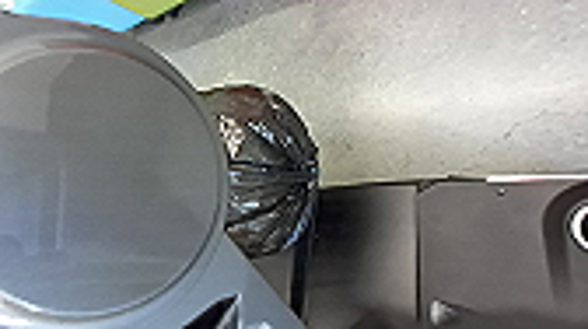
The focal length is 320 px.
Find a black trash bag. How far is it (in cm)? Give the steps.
Location: (271, 148)
Opposite edges: (252, 88), (284, 246)
Apparent size = √((284 − 252)² + (246 − 88)²) = 161 px
Actual size ≈ 24.0 cm
Distance from the camera = focal length × actual size / apparent size = 320 × 24.0 / 161 = 47.7 cm
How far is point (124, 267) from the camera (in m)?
0.22
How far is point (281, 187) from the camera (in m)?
0.46
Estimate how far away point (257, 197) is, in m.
0.45
